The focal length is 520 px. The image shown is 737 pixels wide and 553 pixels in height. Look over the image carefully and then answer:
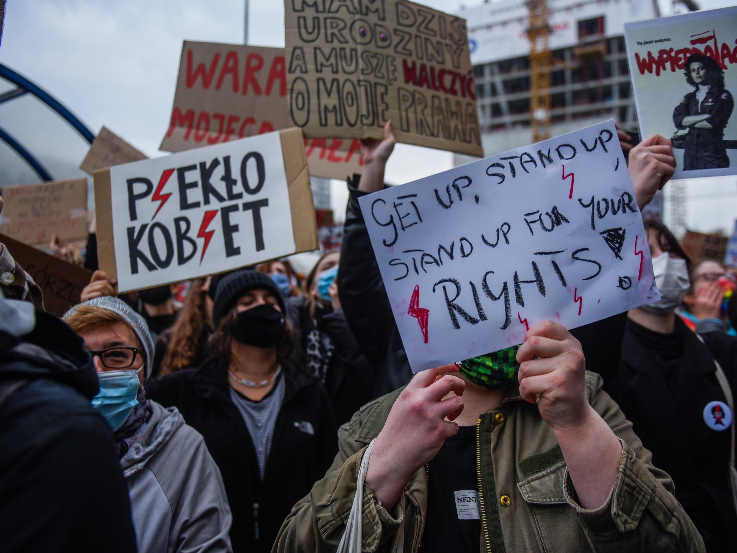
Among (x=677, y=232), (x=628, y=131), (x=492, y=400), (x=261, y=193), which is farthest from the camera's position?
(x=677, y=232)

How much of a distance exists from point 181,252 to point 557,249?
1.70 m

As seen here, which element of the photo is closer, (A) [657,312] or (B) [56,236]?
(A) [657,312]

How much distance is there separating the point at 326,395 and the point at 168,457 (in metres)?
1.11

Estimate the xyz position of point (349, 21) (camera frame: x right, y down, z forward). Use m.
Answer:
(-0.10, -1.33, 2.74)

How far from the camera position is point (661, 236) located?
9.45 ft

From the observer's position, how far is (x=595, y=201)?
1.38m

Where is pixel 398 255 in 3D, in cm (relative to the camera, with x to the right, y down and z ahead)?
(8, -6, 143)

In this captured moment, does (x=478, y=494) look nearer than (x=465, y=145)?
Yes

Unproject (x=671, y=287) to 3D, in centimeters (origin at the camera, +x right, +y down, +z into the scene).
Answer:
(153, 6, 266)

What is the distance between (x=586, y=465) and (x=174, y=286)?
19.2 feet

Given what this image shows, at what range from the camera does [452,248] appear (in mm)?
1413

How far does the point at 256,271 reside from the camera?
2.99 metres

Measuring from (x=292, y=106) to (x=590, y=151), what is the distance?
167 centimetres

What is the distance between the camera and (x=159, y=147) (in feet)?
11.6

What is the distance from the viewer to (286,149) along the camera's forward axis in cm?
252

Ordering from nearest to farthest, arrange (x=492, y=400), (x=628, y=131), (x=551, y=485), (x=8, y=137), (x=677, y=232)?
(x=551, y=485) < (x=492, y=400) < (x=628, y=131) < (x=8, y=137) < (x=677, y=232)

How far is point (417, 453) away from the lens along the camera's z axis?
1250 mm

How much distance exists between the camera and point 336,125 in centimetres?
261

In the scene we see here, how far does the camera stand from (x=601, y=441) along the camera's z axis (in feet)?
3.85

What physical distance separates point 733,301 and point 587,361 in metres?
2.54

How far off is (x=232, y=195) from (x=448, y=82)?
1.43 metres

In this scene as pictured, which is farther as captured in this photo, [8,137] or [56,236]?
[8,137]
